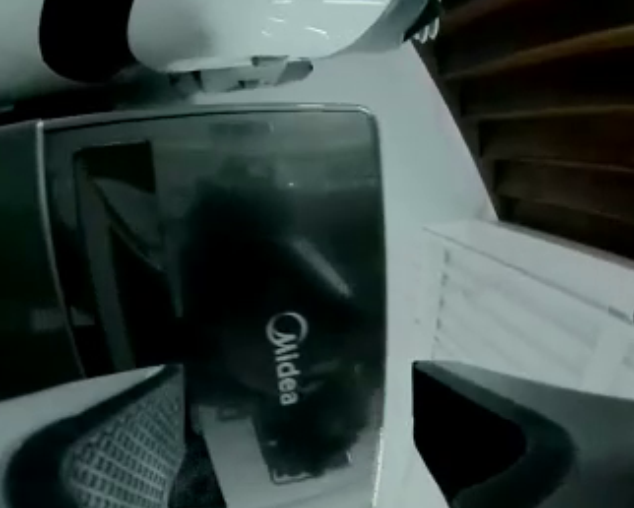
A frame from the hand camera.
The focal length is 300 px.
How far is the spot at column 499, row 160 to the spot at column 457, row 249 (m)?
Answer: Around 0.757 meters
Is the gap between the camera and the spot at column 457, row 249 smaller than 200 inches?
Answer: Yes
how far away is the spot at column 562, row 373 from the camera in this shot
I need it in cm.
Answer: Around 163.4 centimeters
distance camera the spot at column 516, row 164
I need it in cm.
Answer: Around 158.3 centimeters
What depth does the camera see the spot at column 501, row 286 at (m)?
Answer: Around 2.122 meters
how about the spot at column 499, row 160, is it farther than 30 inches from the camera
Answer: Yes
